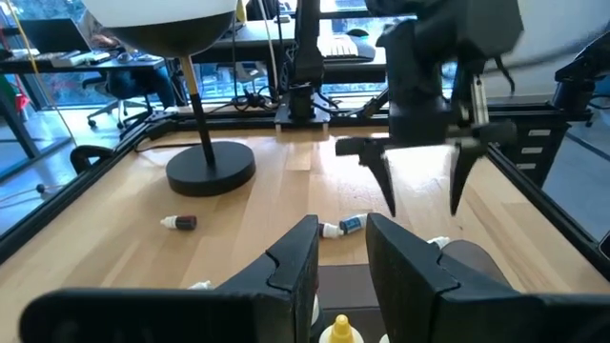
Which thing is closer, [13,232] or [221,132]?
[13,232]

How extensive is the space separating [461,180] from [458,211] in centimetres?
14.0

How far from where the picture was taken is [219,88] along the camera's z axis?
294.2 cm

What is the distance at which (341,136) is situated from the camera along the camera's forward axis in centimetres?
69.1

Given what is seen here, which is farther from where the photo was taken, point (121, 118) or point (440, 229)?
point (121, 118)

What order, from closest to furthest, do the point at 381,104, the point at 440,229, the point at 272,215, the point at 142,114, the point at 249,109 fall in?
the point at 440,229 < the point at 272,215 < the point at 381,104 < the point at 249,109 < the point at 142,114

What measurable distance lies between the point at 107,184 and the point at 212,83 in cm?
259.7

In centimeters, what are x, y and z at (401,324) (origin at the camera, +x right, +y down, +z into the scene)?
(2.3, 3.6, 7.5)

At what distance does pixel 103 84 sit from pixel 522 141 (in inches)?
125.62

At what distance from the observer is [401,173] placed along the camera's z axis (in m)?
0.547

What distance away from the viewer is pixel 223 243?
16.26 inches

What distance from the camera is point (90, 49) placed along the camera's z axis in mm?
1999

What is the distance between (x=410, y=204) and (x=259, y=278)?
17.49 inches

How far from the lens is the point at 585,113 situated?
71.3 cm

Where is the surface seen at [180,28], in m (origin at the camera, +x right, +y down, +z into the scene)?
(-0.155, -0.179, 0.374)

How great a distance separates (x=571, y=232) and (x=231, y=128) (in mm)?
660

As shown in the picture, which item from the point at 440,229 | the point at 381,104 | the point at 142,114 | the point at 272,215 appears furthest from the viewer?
the point at 142,114

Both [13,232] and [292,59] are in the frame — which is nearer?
[13,232]

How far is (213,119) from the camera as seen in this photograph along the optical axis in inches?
29.98

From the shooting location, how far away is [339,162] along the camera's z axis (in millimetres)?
593

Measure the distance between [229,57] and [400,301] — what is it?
1032 mm

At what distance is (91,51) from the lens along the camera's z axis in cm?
199.6

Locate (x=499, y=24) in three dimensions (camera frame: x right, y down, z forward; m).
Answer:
(0.161, -0.126, 0.256)
